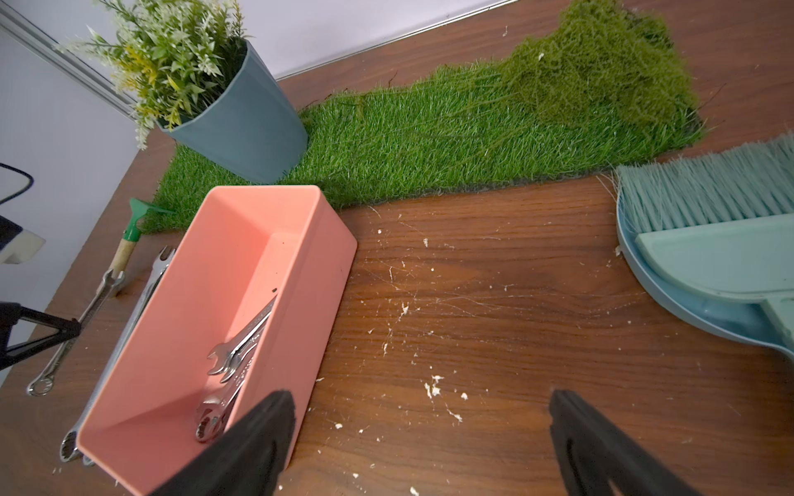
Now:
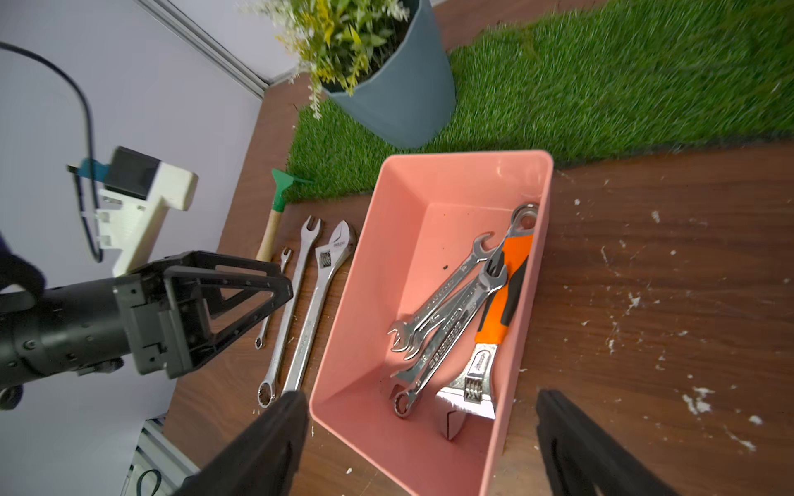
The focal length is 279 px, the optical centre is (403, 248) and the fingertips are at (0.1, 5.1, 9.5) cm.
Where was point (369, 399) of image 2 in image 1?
[175, 428]
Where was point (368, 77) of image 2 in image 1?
[192, 117]
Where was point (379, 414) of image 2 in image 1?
[182, 442]
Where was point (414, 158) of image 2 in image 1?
[235, 188]
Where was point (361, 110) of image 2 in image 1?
[196, 146]
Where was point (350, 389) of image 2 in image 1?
[147, 419]
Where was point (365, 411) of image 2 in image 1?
[164, 440]
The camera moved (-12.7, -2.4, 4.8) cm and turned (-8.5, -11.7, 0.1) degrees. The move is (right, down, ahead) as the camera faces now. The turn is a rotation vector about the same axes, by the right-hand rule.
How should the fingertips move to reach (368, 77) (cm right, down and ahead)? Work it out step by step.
In image 1: (192, 117)
Lens distortion: small
Corrected for the turn = (192, 117) rotated by (8.5, 11.7, -0.1) degrees = (258, 83)
Disparity in x = 258 - 368 = -110 px
Pixels from centre = 258 - 403 = -145 px
Depth = (focal length × move right - pixels from centre × move ahead) / disparity = (279 × (-12.7) - (-145) × 4.8) / (-110) = (-3543.3 - (-696)) / (-110) = -2847.3 / (-110) = 25.9 cm
Right of the camera ≈ -3.3 cm
Down from the camera ≈ -14.9 cm
Offset = (right, down, depth) - fingertips = (-3.3, -14.9, 25.9) - (0.1, 5.1, 9.5) = (-3.4, -20.0, 16.4) cm
Between the fingers? no
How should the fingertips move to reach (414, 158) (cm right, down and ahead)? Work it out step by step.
In image 1: (235, 188)
Lens distortion: small
Corrected for the turn = (235, 188) rotated by (8.5, 11.7, -0.1) degrees = (300, 151)
Disparity in x = 300 - 414 = -114 px
Pixels from centre = 300 - 403 = -103 px
Depth = (focal length × move right - pixels from centre × move ahead) / disparity = (279 × (-12.7) - (-103) × 4.8) / (-114) = (-3543.3 - (-494.4)) / (-114) = -3048.9 / (-114) = 26.7 cm
Right of the camera ≈ 1.0 cm
Down from the camera ≈ -8.1 cm
Offset = (right, down, depth) - fingertips = (1.0, -8.1, 26.7) - (0.1, 5.1, 9.5) = (0.9, -13.2, 17.2) cm
Between the fingers? no
